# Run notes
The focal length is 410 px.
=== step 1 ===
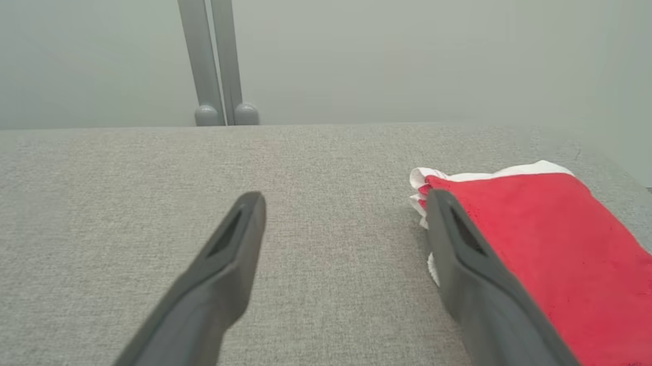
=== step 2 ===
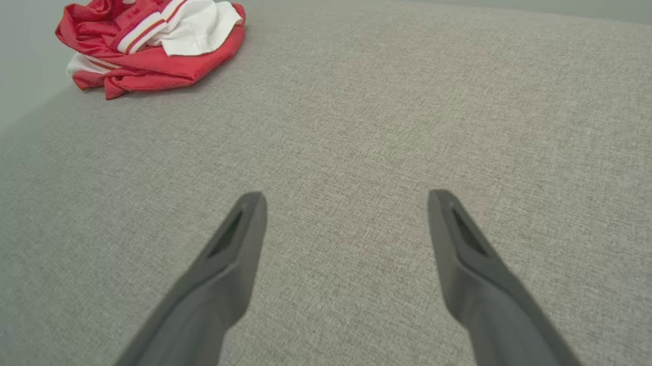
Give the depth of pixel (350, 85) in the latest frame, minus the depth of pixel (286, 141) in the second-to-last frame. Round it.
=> -0.09 m
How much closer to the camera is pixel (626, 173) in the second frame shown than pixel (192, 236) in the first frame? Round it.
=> 0.08 m
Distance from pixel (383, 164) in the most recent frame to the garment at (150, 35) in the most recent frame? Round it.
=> 0.27 m
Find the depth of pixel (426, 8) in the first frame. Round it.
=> 0.62 m
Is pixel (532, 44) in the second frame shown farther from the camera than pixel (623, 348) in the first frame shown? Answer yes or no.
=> Yes
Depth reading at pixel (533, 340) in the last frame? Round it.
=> 0.07 m
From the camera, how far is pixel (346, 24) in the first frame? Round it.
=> 0.63 m
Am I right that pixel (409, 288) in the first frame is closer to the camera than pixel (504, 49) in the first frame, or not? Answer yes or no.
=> Yes
